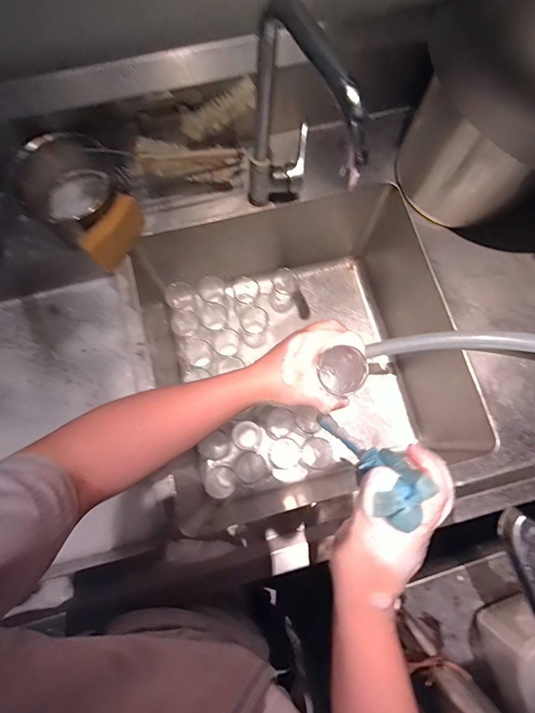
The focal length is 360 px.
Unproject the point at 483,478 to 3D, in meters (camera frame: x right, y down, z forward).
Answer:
(0.327, 0.184, 0.541)

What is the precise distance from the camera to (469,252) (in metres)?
0.645

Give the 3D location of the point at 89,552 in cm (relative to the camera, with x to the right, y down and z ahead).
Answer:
(-30.6, 33.7, 61.3)

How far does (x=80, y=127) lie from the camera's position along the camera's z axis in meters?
0.564

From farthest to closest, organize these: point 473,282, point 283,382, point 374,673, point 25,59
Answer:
point 25,59 → point 473,282 → point 283,382 → point 374,673

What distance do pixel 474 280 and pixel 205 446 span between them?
2.075 feet

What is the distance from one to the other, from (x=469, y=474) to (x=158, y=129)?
2.462 feet

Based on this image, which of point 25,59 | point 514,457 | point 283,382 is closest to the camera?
point 283,382

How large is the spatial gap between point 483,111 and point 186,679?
0.705 metres

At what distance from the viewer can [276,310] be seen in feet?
2.935

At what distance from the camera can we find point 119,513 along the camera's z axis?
2.098 ft

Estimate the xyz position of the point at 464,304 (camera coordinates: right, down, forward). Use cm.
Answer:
(33.7, -8.9, 61.0)

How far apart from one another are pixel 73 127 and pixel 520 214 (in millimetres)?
748

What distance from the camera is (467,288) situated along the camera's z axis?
63.4 centimetres

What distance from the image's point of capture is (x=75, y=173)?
0.625 meters

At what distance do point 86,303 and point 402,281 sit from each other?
66.5cm

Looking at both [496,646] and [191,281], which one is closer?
[496,646]

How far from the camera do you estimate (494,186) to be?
565 mm

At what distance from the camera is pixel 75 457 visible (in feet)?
1.154

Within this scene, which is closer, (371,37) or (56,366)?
(371,37)

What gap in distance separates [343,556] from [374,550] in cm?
2.8

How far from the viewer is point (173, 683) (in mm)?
239
